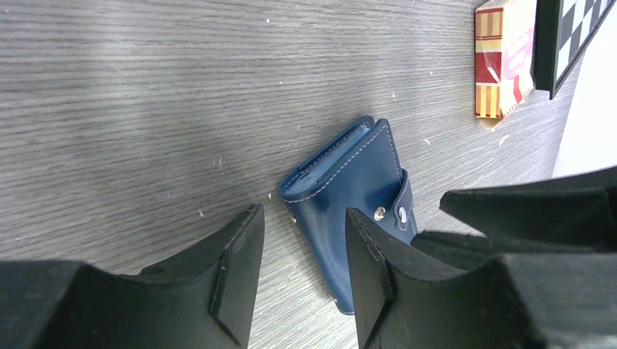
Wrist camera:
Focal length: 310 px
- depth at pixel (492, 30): 24 cm
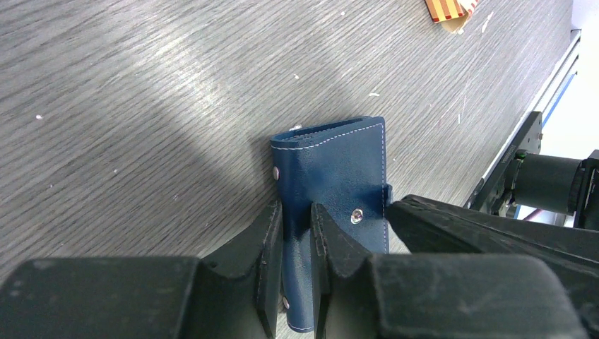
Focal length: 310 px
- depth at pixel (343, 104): 17 cm
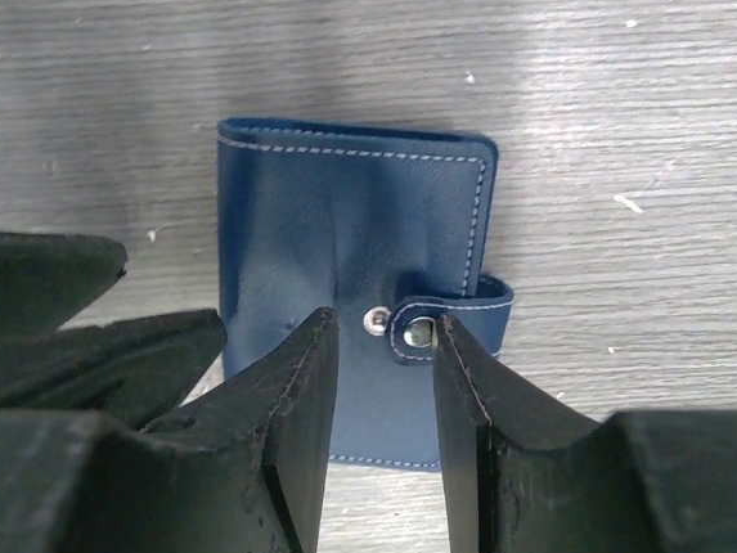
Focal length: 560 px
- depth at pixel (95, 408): 12 cm
